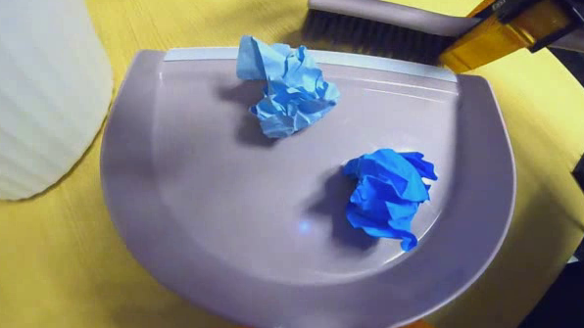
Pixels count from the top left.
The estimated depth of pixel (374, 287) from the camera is 5.3 in.
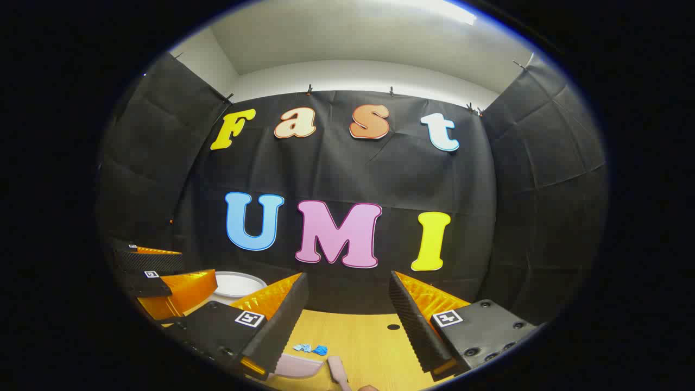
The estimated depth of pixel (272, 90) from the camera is 34.3 in.
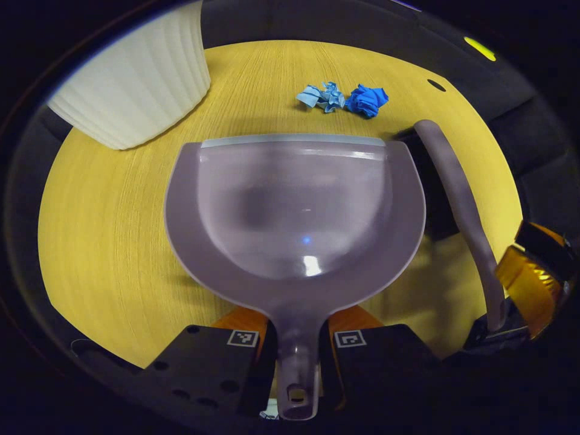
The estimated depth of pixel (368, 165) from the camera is 6.5 in.
